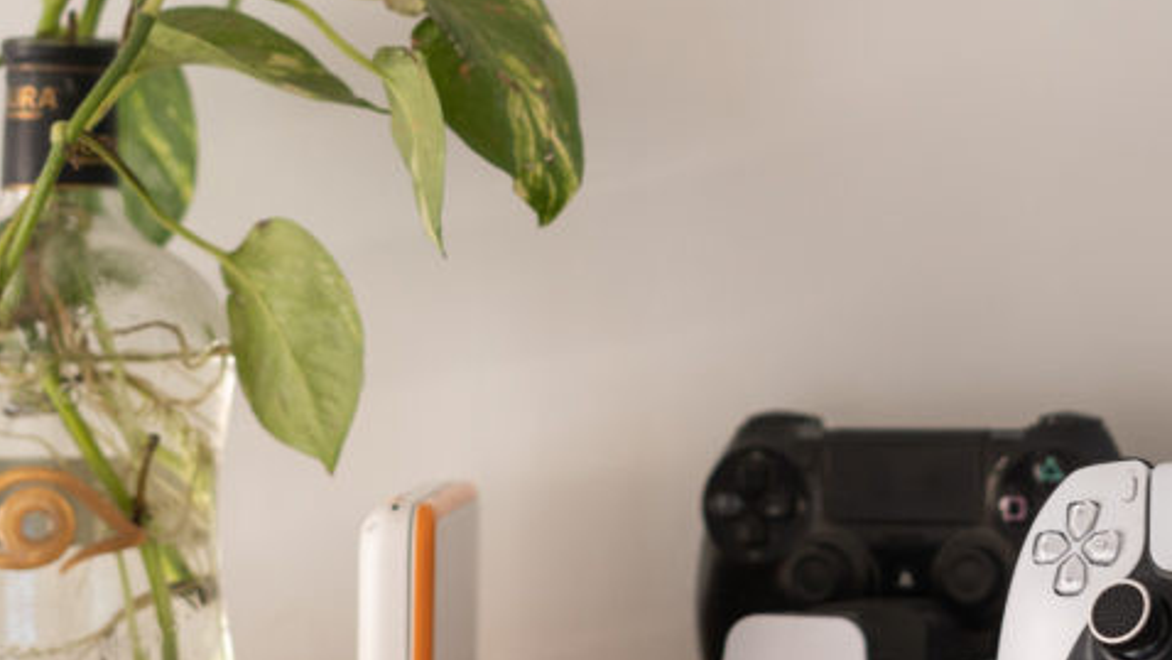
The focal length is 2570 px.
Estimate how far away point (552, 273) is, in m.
0.887
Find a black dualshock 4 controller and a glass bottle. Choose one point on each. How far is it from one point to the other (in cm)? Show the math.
Black dualshock 4 controller: at (876, 518), depth ≈ 79.7 cm
Glass bottle: at (62, 518), depth ≈ 76.0 cm
Difference in the image plane ≈ 24.1 cm
Depth difference = 79.7 - 76.0 = 3.7 cm
Distance = sqrt(difference in the image plane^2 + depth difference^2) = sqrt(24.1^2 + 3.7^2) = 24.4 cm
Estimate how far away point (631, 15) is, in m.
0.891
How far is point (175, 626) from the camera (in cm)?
77.6
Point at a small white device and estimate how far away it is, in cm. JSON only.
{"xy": [413, 631], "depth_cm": 73.1}
